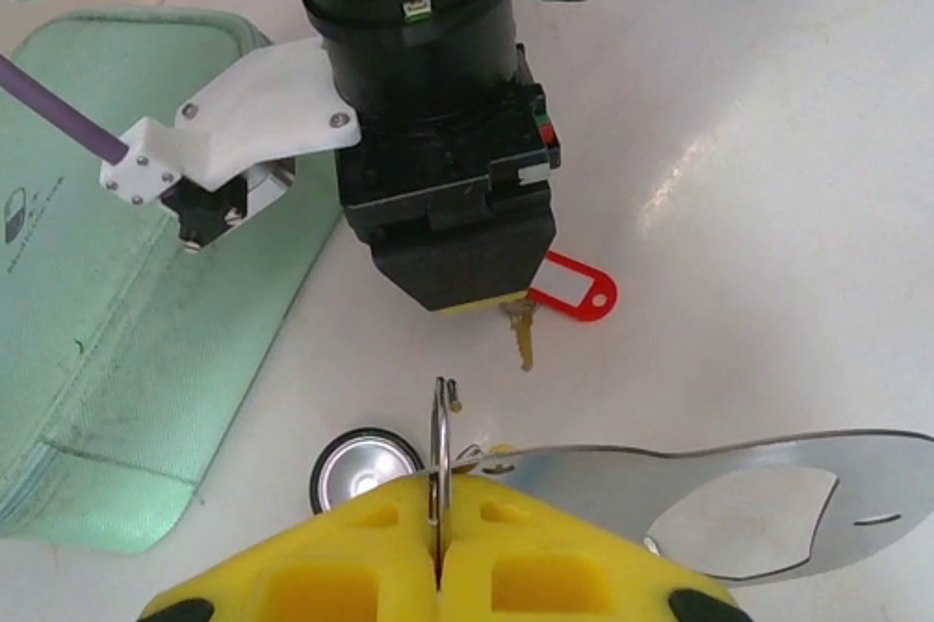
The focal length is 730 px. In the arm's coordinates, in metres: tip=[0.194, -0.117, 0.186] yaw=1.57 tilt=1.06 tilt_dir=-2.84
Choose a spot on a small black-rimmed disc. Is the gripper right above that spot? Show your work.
Small black-rimmed disc: at (355, 466)
Going straight down, the gripper lands at: (706, 608)
Error right in the image ≈ -0.120 m
Error up in the image ≈ 0.055 m
Image right, in the arm's axes = (cos(yaw), sin(yaw)) = (cos(1.57), sin(1.57)) = (0.001, 1.000)
Image up, in the arm's axes = (-sin(yaw), cos(yaw)) = (-1.000, 0.001)
Move = error right * image right + error up * image up = -0.120 * (0.001, 1.000) + 0.055 * (-1.000, 0.001) = (-0.055, -0.120) m
Target = tip + move = (0.194, -0.117) + (-0.055, -0.120) = (0.139, -0.237) m
Distance to move = sqrt((-0.055)^2 + (-0.120)^2) = 0.132 m
Lined up (within 0.02 m)? 0.132 >= 0.02, so no
